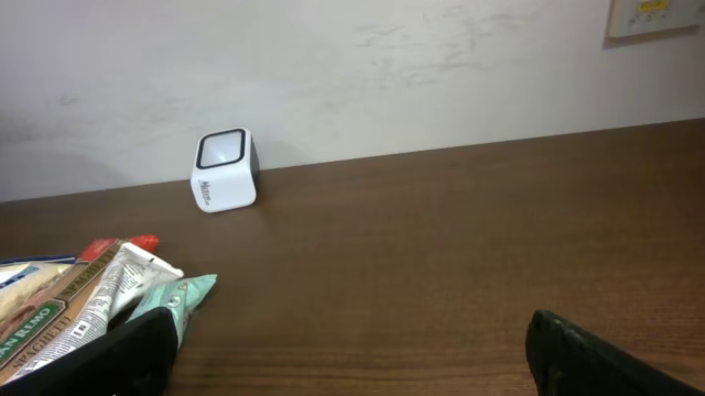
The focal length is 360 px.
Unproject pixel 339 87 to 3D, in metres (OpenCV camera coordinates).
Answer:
(-0.016, -0.179, 0.584)

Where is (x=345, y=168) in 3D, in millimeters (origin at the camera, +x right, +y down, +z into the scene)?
(-7, -47, 608)

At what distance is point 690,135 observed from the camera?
1.701ft

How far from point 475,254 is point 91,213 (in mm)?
630

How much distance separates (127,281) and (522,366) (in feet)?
1.191

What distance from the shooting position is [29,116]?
644 mm

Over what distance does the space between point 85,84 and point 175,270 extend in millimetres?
424

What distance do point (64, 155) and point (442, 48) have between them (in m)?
0.716

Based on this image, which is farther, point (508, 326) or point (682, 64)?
point (682, 64)

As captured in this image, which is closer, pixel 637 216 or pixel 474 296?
pixel 474 296

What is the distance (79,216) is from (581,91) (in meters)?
0.862

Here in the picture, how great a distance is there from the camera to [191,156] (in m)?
0.661

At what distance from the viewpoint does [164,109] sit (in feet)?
2.039

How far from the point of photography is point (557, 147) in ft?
1.806

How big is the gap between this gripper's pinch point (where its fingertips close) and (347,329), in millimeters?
232

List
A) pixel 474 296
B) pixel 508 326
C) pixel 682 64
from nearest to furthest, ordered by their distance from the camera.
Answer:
1. pixel 508 326
2. pixel 474 296
3. pixel 682 64

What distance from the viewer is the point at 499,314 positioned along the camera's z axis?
0.982 feet

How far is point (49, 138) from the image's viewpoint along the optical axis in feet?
2.173

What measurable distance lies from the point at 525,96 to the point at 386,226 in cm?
33.5

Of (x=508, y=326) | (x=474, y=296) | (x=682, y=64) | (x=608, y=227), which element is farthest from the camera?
(x=682, y=64)

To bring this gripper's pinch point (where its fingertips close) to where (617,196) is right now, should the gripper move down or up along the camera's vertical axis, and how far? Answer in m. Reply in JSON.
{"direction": "up", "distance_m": 0.035}

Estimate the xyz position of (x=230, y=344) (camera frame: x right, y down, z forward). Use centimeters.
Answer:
(-10.6, 13.3, 31.9)

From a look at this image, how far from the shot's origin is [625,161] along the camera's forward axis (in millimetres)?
485

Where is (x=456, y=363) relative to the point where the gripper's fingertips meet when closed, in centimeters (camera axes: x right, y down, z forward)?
(8.1, 9.1, 17.2)

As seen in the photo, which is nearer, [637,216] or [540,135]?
[637,216]

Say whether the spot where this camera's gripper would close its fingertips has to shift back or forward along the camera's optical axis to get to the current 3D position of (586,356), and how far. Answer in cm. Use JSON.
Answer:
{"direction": "back", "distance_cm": 2.4}

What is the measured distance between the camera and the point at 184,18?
1.801 ft
